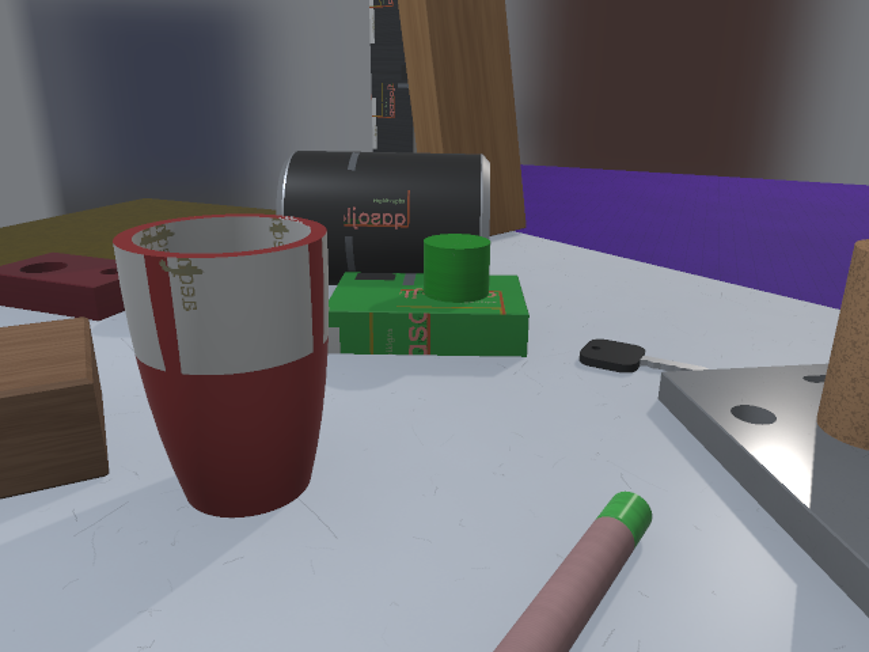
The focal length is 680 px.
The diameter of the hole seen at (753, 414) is 14 millimetres.
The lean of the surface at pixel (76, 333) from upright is 89 deg.
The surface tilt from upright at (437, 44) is 10 deg.
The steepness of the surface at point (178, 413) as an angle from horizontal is 84 deg.
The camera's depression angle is 20 deg.
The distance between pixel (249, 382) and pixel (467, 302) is 149 millimetres.
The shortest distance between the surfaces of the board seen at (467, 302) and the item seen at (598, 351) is 22 millimetres.
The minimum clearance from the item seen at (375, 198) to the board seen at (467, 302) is 13 millimetres.
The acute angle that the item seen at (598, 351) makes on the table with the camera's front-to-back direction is 61 deg.
